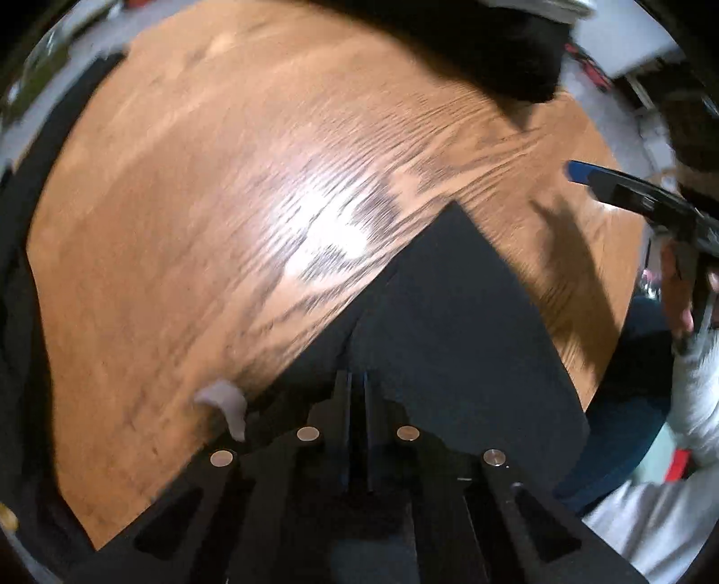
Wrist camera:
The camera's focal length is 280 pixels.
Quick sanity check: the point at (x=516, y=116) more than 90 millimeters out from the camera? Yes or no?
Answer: yes
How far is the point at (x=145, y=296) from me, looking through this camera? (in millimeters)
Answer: 126 millimeters
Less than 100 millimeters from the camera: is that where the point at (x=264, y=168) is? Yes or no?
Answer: no
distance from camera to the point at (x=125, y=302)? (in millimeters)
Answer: 122 millimeters
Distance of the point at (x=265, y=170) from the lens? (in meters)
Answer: 0.142 meters
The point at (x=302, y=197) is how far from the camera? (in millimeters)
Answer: 147 millimeters
